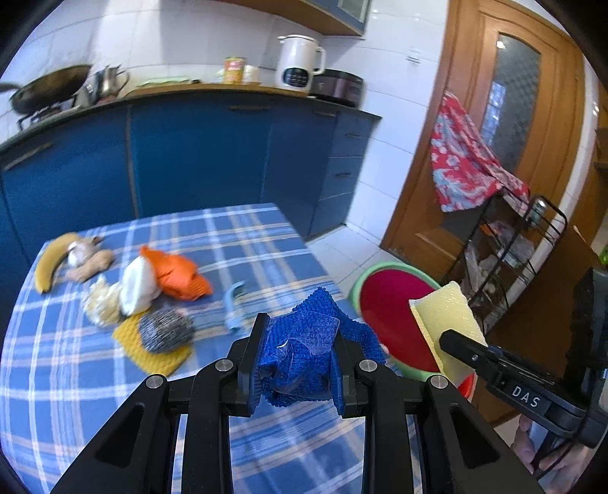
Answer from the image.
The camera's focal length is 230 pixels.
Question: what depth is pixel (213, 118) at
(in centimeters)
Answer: Its depth is about 54.7 cm.

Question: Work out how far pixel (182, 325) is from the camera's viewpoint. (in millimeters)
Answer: Its depth is about 202 mm.

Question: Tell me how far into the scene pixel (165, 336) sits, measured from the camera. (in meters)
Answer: Approximately 0.180 m.

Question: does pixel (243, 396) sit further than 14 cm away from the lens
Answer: No

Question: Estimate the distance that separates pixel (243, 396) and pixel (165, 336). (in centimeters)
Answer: approx 15.9 cm

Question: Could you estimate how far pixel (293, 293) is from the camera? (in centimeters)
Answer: Around 31.0 cm.

